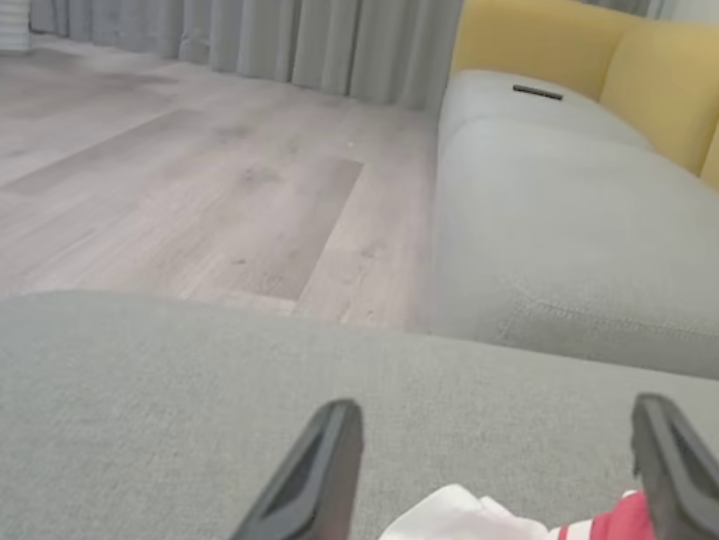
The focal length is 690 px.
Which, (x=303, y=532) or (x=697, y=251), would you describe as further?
(x=697, y=251)

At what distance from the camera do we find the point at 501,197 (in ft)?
3.229

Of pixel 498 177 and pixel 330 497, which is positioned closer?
pixel 330 497

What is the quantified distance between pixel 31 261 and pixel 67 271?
0.078m

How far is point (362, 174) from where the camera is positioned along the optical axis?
7.719 feet

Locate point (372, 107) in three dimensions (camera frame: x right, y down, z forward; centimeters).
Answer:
(8.1, -80.4, 360.1)

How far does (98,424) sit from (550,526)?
0.719 ft

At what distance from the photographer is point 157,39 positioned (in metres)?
3.865

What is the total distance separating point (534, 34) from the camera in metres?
2.789

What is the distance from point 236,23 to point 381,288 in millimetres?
2700

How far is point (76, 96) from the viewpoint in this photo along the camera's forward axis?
107.77 inches

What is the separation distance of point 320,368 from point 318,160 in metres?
2.060

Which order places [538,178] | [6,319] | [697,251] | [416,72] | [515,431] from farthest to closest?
[416,72]
[538,178]
[697,251]
[6,319]
[515,431]

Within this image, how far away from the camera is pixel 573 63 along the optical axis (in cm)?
276.8

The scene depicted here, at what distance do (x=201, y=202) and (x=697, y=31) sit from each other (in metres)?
1.476

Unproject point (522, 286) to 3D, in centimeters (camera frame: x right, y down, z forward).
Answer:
(17.1, 1.7, 71.1)

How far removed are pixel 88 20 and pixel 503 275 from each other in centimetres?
366.9

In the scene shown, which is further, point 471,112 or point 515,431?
point 471,112

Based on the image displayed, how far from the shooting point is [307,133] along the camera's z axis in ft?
9.125

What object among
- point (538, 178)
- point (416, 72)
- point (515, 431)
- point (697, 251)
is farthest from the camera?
point (416, 72)

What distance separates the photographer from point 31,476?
310 millimetres

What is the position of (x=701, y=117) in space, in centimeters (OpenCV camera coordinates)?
(86.2, -39.5, 166.7)

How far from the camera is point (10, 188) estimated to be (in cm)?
173.3
